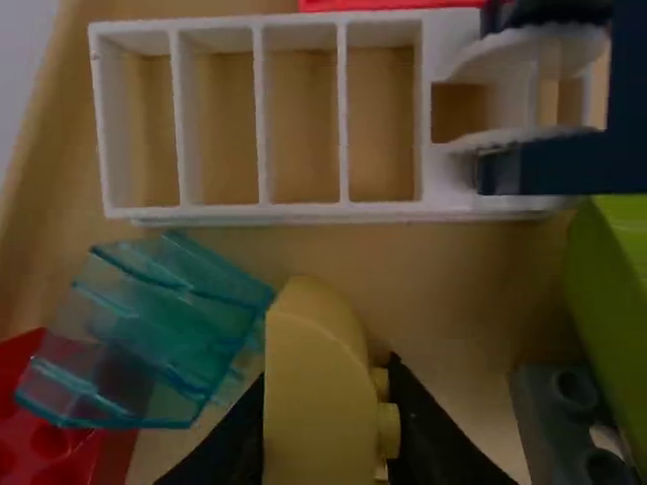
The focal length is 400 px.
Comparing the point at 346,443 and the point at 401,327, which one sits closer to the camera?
the point at 346,443

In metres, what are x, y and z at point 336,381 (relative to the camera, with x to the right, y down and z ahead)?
(0.001, 0.024, 0.069)

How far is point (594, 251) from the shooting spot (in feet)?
0.24

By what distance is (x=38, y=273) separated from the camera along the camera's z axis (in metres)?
0.10

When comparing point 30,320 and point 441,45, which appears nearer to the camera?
point 441,45

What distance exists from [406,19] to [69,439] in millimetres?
107

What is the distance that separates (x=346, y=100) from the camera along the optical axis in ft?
0.26

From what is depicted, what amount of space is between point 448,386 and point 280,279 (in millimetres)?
49

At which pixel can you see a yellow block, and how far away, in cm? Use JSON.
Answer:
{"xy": [318, 399], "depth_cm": 6.9}

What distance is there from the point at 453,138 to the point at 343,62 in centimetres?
3.0

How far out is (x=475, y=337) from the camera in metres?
0.10

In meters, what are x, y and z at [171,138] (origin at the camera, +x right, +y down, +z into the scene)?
(-0.038, -0.025, 0.092)

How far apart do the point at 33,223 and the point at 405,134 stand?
0.292ft

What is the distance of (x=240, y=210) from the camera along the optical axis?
79 millimetres

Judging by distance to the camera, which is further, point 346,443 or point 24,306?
point 24,306

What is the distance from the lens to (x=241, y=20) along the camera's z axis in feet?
0.24

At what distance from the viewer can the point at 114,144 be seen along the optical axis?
82 mm

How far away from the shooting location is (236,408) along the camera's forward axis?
0.237 ft
